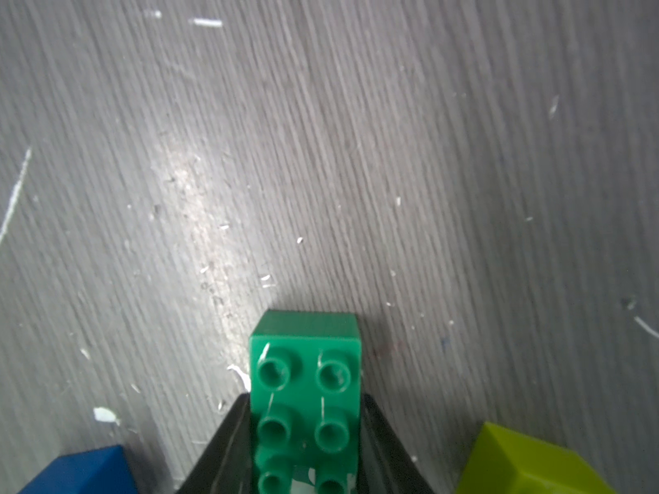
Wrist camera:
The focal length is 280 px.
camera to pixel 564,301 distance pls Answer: It's 9 cm away.
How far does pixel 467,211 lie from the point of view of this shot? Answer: Somewhere near 9 cm.
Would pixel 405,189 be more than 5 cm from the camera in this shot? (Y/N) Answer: Y
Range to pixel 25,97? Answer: Around 9 cm.
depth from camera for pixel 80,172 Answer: It's roughly 9 cm from the lens.
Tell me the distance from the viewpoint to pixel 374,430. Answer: 8 cm, roughly.
